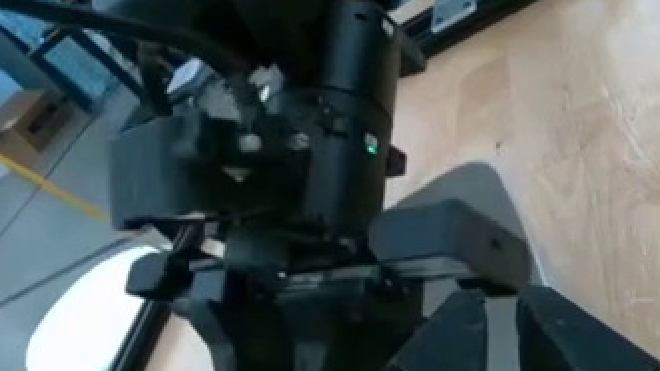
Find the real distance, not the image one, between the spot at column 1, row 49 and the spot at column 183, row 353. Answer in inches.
About 242.8 inches.
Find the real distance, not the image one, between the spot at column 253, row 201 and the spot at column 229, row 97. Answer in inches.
About 1.5 inches.
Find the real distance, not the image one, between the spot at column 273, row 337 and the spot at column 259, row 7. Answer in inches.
About 5.1 inches.
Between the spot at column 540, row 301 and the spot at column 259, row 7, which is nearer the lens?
The spot at column 540, row 301.
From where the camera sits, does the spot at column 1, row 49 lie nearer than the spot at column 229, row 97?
Nope.
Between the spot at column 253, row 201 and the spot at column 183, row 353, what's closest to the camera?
The spot at column 253, row 201.
